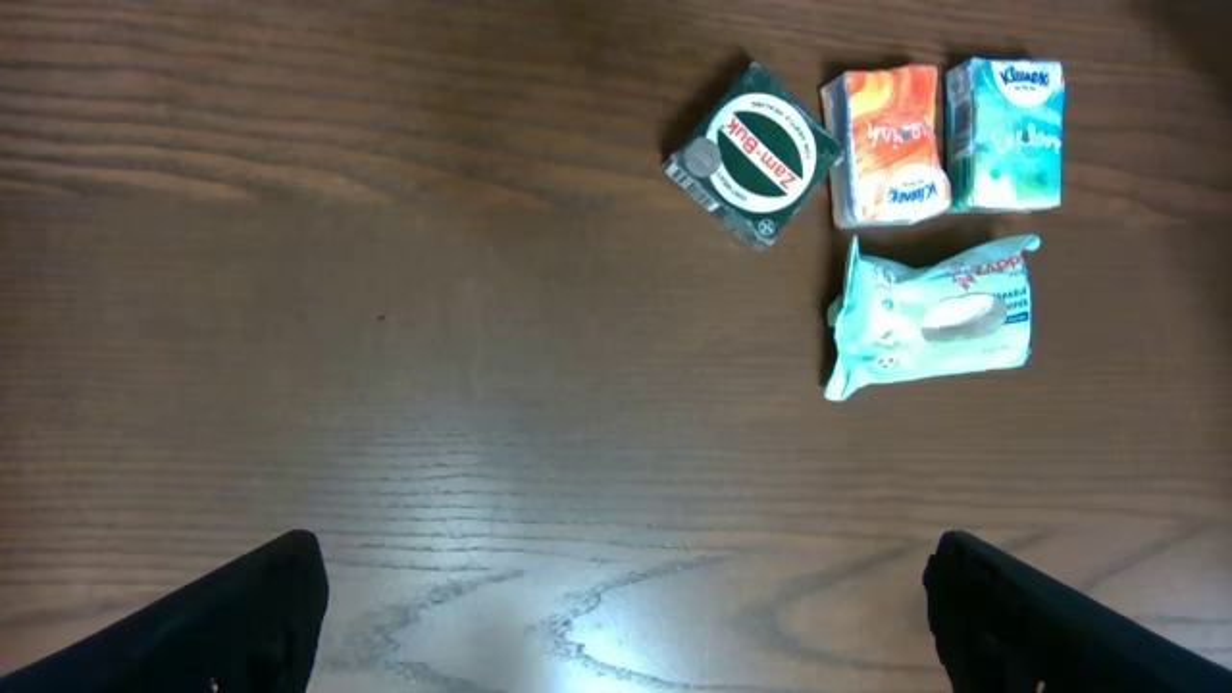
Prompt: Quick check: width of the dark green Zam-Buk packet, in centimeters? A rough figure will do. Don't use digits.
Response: Six centimetres

